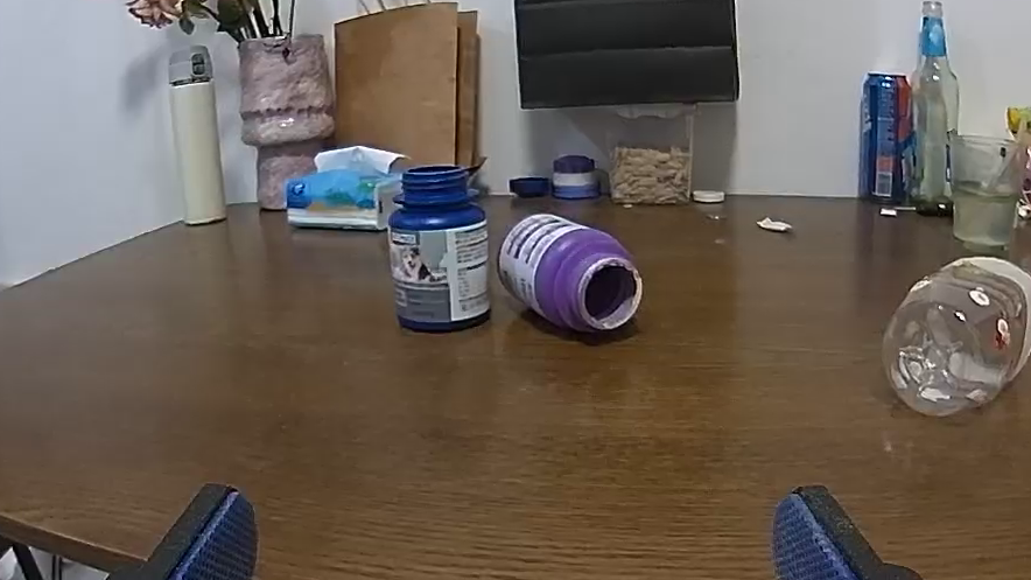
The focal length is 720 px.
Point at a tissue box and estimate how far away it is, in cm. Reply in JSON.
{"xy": [342, 198], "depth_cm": 76.4}
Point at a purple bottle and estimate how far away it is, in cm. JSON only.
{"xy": [572, 275], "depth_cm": 40.4}
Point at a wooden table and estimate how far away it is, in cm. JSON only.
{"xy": [583, 468], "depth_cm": 28.7}
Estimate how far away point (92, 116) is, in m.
1.091
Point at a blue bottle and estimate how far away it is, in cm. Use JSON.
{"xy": [441, 249], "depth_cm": 43.2}
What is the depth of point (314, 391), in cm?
37.2
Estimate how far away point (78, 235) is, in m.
1.169
